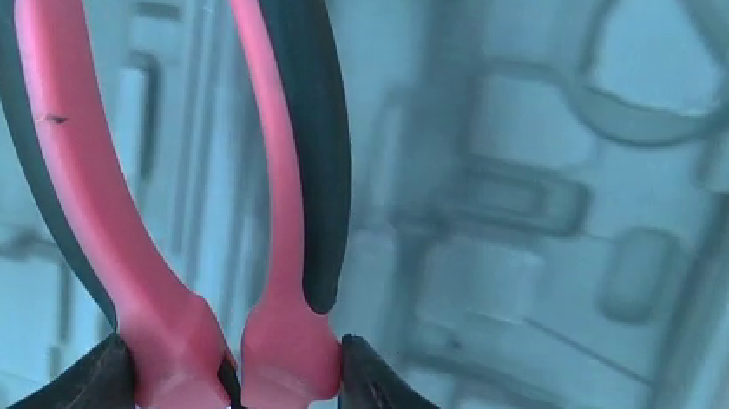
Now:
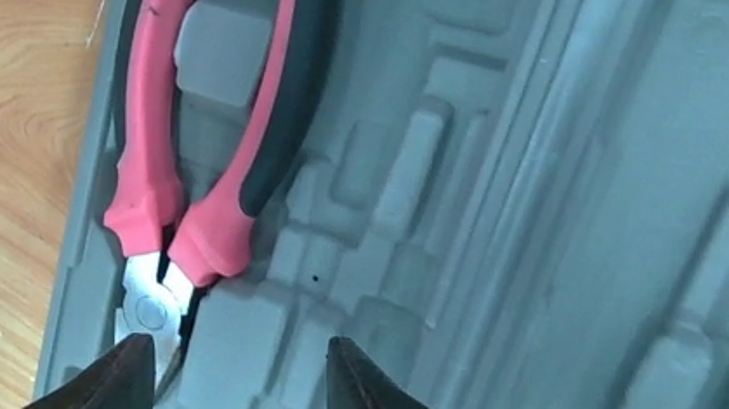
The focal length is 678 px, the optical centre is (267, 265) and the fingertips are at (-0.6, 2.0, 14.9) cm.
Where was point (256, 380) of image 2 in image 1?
[48, 331]
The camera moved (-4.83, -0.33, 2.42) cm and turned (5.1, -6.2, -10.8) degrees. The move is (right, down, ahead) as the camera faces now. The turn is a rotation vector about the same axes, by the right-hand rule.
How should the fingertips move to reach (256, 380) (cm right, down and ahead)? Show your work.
In image 1: (48, 331)
Lens distortion: small
Corrected for the turn = (48, 331) rotated by (-5.1, 6.2, 10.8) degrees = (111, 355)
Parallax in x = 111 - 256 = -145 px
Pixels from centre = 111 - 267 = -156 px
Depth = (focal length × move right - pixels from centre × move ahead) / parallax = (678 × (-4.83) - (-156) × 2.42) / (-145) = (-3274.74 - (-377.52)) / (-145) = -2897.22 / (-145) = 20.0 cm
Right of the camera = (x - centre x) × depth / focal length = (256 - 267) × 20.0 / 678 = -0.3 cm
Down from the camera = (y - centre y) × depth / focal length = (380 - 265) × 20.0 / 678 = 3.4 cm
From the fingertips = (right, down, depth) - fingertips = (-0.3, 3.4, 20.0) - (-0.6, 2.0, 14.9) = (0.3, 1.4, 5.1) cm
Between the fingers? no
